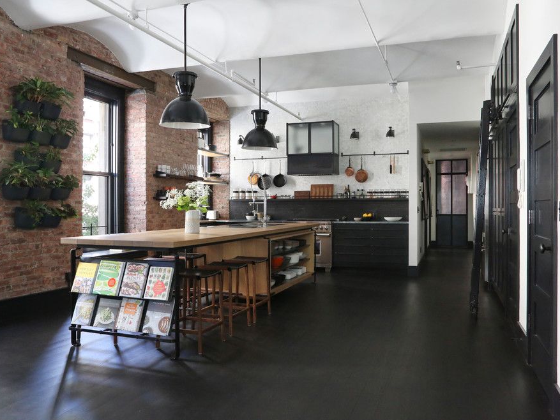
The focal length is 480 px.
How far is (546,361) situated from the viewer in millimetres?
2976

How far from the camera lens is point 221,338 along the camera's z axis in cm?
419

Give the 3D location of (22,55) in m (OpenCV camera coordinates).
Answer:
(-2.82, -1.69, 5.15)

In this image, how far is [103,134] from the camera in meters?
7.07

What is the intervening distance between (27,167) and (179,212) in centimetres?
337

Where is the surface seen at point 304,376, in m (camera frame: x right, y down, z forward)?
(0.16, 1.14, 3.25)

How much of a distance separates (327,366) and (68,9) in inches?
169

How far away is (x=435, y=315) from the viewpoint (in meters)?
5.20

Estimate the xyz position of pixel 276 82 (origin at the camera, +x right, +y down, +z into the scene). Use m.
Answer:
(-0.07, -2.16, 8.06)

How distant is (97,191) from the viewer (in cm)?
694

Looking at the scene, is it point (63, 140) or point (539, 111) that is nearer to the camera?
point (539, 111)

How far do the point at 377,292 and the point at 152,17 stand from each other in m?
4.57

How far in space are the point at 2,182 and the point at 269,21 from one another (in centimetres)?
342

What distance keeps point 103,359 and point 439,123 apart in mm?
6801

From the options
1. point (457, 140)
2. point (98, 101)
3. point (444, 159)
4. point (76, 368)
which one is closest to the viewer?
point (76, 368)

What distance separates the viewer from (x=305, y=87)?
8.22 m

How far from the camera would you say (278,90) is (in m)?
8.43

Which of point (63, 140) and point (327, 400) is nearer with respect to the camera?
point (327, 400)

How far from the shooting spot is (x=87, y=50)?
6.09 m

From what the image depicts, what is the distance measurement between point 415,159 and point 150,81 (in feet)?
15.0

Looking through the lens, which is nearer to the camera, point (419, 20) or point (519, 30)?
point (519, 30)

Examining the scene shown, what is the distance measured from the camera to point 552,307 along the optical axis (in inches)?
111

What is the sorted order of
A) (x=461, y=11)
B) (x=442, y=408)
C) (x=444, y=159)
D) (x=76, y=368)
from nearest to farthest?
(x=442, y=408), (x=76, y=368), (x=461, y=11), (x=444, y=159)
